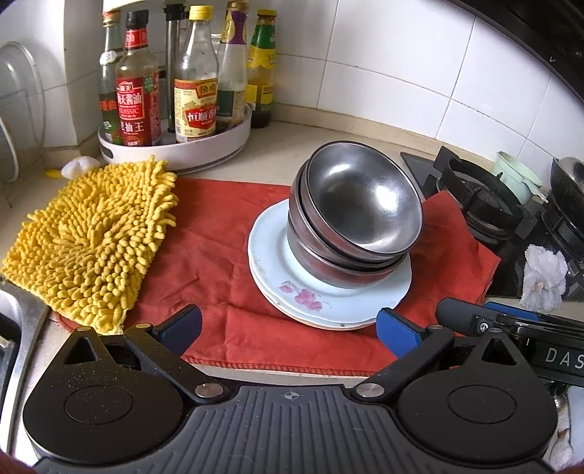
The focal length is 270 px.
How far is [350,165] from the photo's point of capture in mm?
240

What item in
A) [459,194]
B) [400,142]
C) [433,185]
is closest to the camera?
[459,194]

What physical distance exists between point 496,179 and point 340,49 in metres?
0.460

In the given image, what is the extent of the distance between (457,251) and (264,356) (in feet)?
0.960

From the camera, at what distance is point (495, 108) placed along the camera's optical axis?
0.512 m

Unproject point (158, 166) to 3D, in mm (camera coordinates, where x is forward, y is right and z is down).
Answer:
(330, -181, -110)

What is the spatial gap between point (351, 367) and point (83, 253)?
1.013 ft

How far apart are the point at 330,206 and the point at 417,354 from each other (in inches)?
6.54

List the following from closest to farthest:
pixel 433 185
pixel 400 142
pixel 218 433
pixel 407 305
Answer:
pixel 218 433 → pixel 407 305 → pixel 433 185 → pixel 400 142

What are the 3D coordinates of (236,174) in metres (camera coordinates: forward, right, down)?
(0.414, -0.087, -0.114)

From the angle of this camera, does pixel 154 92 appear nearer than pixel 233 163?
Yes

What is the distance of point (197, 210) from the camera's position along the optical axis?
339 millimetres

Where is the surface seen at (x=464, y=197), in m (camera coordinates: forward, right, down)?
(0.408, 0.307, -0.089)

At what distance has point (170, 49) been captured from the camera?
1.132 ft

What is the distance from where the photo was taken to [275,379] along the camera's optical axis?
0.210 meters

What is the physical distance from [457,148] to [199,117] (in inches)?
25.80

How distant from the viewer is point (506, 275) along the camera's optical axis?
0.342 meters

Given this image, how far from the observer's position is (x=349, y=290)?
24.8 cm

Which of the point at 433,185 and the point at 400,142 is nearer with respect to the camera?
the point at 433,185

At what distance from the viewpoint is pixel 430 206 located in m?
0.410

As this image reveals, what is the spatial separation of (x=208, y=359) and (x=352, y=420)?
191 millimetres

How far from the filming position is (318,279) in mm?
233

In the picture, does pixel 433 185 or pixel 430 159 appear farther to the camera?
pixel 430 159
